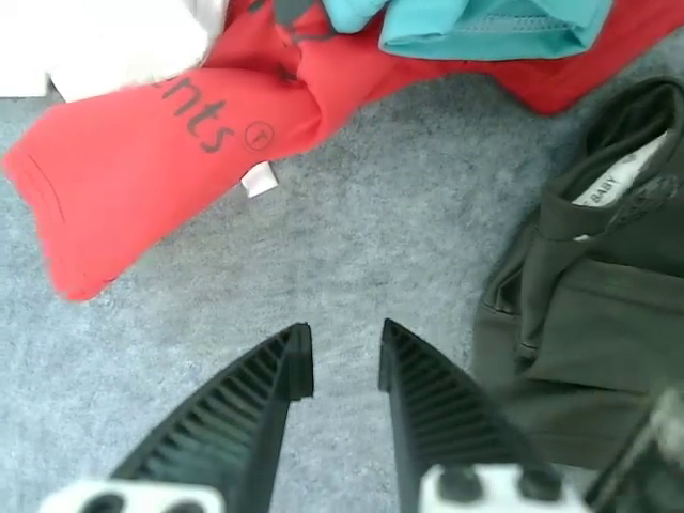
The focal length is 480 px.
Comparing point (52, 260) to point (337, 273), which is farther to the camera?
point (337, 273)

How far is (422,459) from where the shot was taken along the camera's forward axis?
0.084 metres

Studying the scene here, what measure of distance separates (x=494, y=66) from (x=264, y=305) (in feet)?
0.494

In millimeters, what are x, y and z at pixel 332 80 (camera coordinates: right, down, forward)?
(-3, -66, 180)

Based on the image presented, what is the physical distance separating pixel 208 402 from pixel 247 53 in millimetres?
146

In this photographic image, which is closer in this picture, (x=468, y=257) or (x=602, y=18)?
(x=602, y=18)

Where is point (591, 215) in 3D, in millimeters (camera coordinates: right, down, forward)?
(98, -17, 190)

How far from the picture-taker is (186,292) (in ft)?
0.790

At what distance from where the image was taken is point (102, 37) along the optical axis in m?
0.187

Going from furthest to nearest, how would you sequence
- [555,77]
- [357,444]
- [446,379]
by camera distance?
[357,444], [555,77], [446,379]

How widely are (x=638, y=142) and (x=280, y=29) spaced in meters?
0.146

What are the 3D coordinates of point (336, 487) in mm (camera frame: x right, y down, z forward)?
(-2, 124, 262)

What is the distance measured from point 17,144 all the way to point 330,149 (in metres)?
0.133

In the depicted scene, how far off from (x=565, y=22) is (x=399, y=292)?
0.130 m

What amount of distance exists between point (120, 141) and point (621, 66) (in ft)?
0.686

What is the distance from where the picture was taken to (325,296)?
0.239 metres

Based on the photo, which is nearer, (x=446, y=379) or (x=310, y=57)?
(x=446, y=379)

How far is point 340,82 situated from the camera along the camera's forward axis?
181 millimetres

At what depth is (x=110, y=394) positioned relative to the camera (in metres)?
0.255

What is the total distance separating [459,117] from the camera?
21.9 cm

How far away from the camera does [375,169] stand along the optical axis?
225 mm

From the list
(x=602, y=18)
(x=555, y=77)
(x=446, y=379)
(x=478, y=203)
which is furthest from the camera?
(x=478, y=203)

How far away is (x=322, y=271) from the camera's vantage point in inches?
9.31
